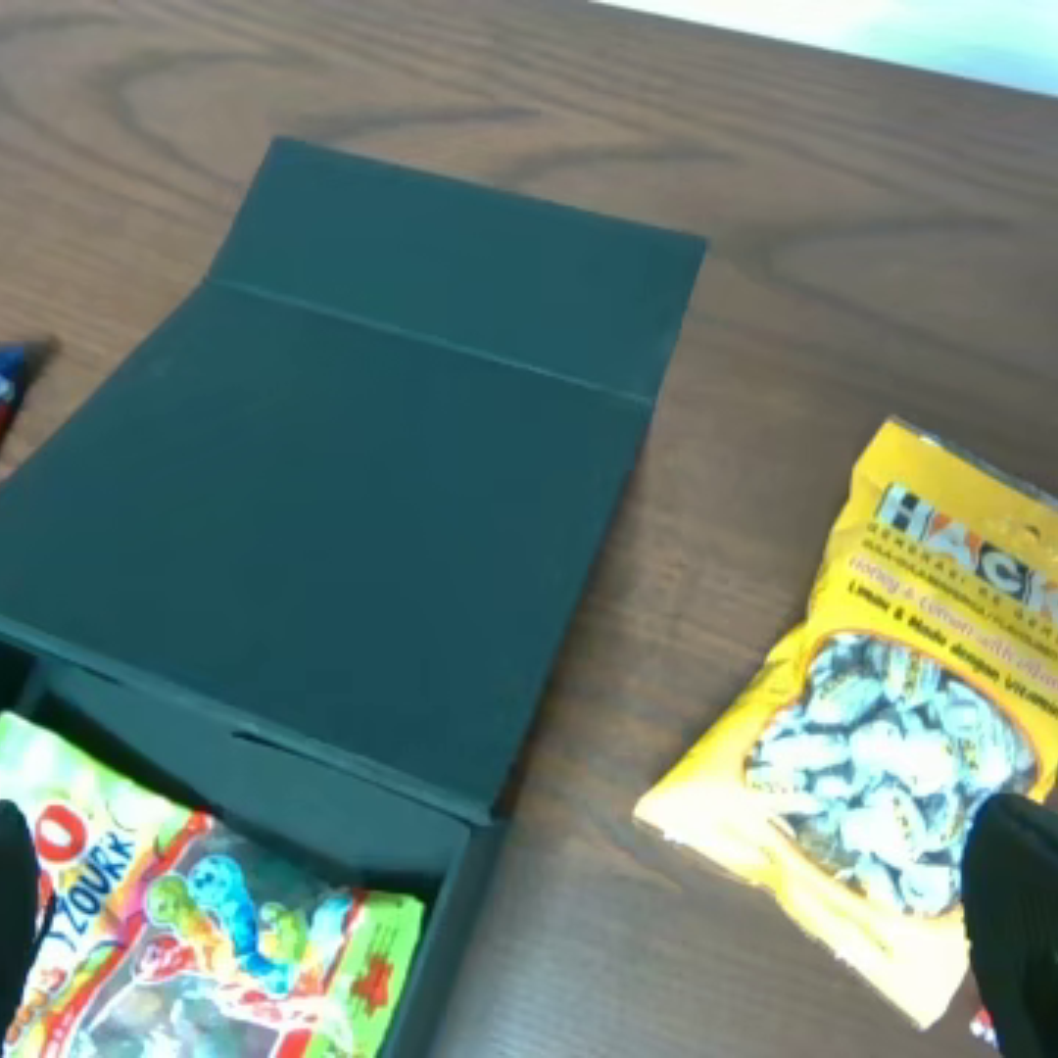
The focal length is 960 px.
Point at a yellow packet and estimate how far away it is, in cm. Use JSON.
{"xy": [994, 606], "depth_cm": 31.2}
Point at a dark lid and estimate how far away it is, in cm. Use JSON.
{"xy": [295, 533], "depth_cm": 32.4}
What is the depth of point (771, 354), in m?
0.376
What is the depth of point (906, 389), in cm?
36.6
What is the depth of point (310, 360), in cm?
38.5
